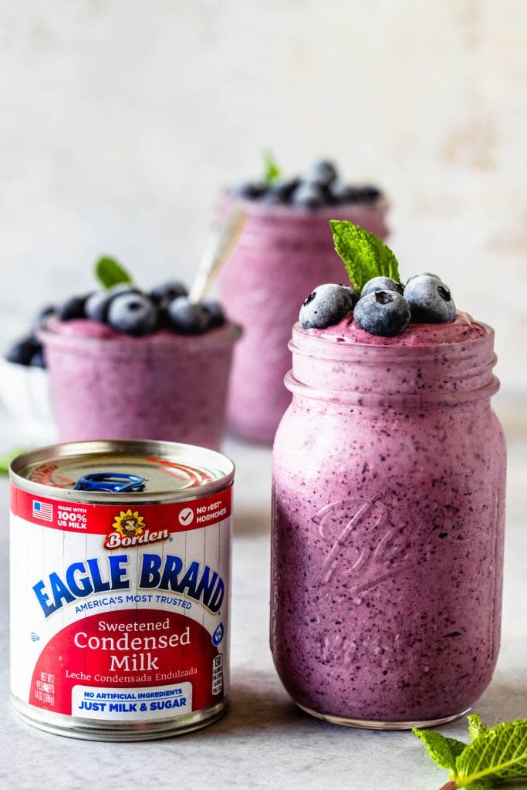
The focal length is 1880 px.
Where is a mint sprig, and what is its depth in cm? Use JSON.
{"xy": [363, 254], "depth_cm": 62.9}
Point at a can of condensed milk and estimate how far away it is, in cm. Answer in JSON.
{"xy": [119, 588], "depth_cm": 59.5}
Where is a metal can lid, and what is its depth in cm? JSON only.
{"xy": [123, 470], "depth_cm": 64.2}
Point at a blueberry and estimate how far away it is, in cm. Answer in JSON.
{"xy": [325, 305], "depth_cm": 60.7}
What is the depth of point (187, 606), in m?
0.61
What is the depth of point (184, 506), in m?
0.60
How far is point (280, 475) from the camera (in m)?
0.62
